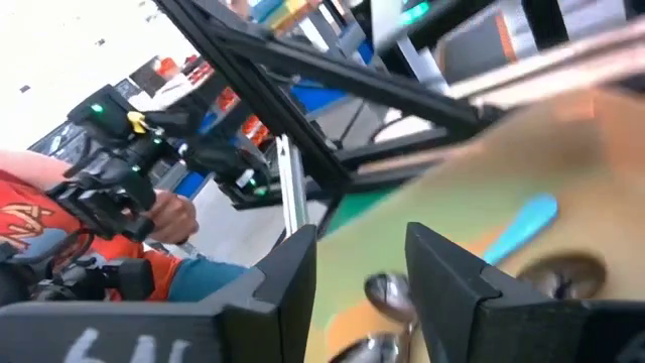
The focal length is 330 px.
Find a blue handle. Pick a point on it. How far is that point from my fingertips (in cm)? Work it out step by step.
Where the fingertips would meet: at (356, 238), depth ≈ 10.9 cm
Blue handle: at (538, 212), depth ≈ 21.7 cm
Ahead = object depth − fingertip depth = 21.7 − 10.9 = 10.8 cm
Right of the fingertips ≈ 13.2 cm
Down from the fingertips ≈ 0.1 cm
Straight-line distance = √(ahead² + right² + down²) = √(10.8² + 13.2² + 0.1²) = 17.1 cm
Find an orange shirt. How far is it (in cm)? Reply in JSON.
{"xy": [34, 221], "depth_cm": 46.1}
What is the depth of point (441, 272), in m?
0.077
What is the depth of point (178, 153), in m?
0.520
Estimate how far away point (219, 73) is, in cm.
32.9
